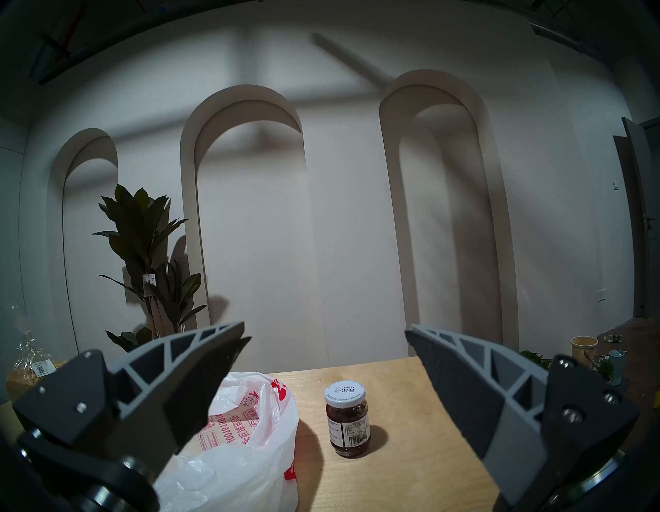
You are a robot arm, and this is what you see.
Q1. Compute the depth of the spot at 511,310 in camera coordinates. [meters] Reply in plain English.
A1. Relative to the camera, the spot at 511,310 sits at a depth of 1.574 meters.

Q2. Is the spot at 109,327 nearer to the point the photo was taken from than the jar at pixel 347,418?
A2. No.

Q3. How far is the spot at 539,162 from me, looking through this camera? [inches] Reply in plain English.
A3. The spot at 539,162 lies at roughly 60.5 inches from the camera.

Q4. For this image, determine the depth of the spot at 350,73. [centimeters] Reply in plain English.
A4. In this image, the depth of the spot at 350,73 is roughly 153.7 centimeters.

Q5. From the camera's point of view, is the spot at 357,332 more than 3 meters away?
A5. No.

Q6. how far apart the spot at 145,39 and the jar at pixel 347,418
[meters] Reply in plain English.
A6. Measured in 3D, the distance from the spot at 145,39 to the jar at pixel 347,418 is 2.721 meters.

